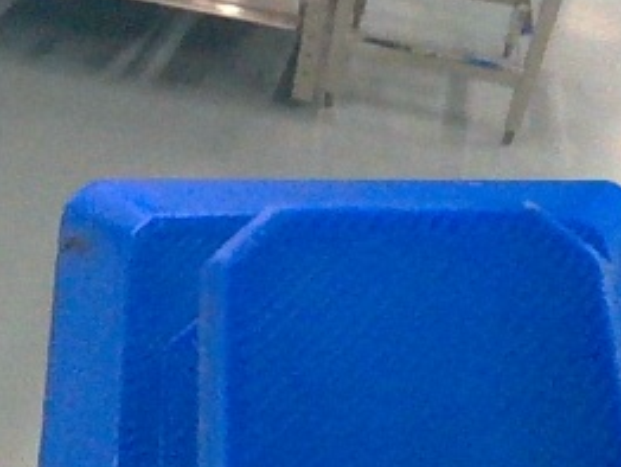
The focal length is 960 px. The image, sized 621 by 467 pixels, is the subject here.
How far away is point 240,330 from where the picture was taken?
0.206 ft

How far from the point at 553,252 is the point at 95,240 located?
0.033 metres

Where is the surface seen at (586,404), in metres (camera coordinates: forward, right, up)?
(0.065, 0.018, -0.011)

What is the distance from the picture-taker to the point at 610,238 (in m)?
0.072

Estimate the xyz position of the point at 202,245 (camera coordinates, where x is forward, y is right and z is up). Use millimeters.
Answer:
(69, -8, -1)

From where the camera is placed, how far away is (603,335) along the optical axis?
0.219 ft

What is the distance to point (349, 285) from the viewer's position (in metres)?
0.066

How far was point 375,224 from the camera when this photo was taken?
0.068 m

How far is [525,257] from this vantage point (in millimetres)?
70

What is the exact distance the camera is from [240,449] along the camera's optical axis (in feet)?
0.195

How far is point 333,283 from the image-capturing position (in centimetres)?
6.5

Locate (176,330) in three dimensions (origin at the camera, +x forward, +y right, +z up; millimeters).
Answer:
(66, -9, -7)

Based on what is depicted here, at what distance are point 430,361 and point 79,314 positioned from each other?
0.025 m

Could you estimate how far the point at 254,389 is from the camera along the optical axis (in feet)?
0.202

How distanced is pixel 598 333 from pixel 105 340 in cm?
3.4
